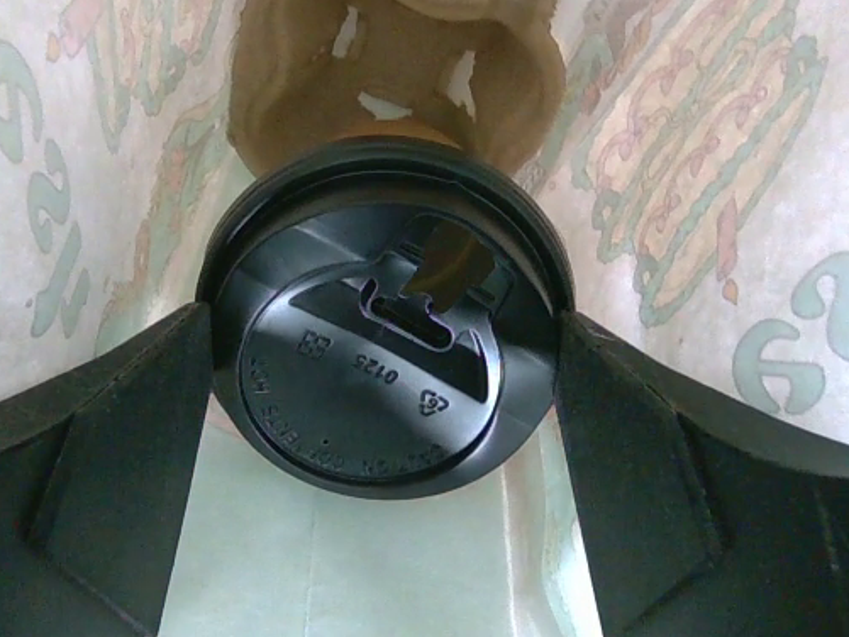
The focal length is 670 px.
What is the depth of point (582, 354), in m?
0.121
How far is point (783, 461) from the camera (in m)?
0.063
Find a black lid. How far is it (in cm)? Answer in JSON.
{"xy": [385, 280], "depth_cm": 13.9}
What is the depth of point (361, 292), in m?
0.140
